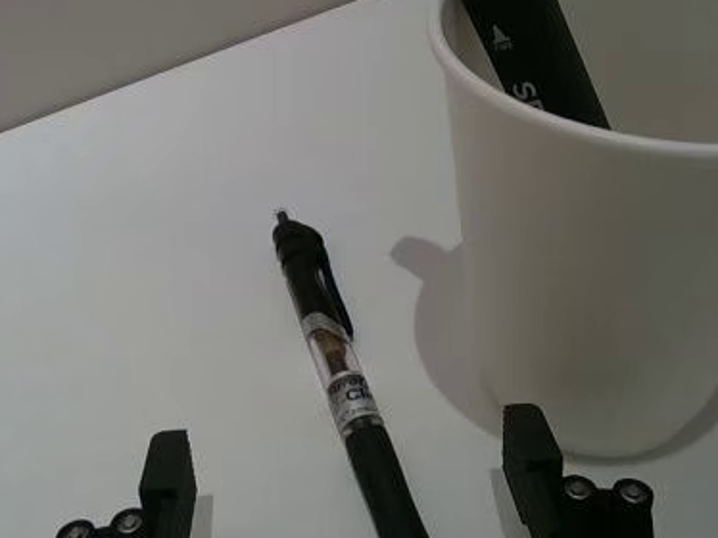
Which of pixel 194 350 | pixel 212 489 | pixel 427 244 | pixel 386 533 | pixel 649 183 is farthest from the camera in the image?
pixel 427 244

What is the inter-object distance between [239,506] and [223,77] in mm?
202

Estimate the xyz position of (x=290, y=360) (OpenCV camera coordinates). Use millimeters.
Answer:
(-21, 28, 236)

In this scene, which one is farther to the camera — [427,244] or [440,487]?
[427,244]

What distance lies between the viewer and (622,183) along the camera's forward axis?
122mm

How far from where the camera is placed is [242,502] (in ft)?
0.679

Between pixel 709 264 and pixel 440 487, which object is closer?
pixel 709 264

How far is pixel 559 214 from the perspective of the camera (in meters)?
0.136

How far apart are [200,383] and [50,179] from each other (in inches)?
4.72

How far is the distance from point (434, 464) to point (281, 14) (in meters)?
0.243

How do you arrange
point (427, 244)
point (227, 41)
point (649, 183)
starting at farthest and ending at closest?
point (227, 41), point (427, 244), point (649, 183)

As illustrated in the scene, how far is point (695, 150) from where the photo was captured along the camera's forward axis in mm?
112

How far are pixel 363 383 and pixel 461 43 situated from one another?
10.5 cm

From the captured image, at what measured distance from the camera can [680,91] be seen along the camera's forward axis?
0.181 metres

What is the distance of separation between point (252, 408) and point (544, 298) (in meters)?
0.101

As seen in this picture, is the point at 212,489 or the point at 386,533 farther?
the point at 212,489

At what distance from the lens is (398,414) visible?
8.74 inches

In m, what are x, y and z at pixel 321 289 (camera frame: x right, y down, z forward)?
(-0.012, 0.006, 0.243)

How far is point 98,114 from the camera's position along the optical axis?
322 millimetres

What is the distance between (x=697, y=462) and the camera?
207mm

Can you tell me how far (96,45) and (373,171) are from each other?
0.454 ft

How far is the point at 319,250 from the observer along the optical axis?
0.254 metres

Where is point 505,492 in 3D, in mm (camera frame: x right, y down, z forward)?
(38, 58, 205)
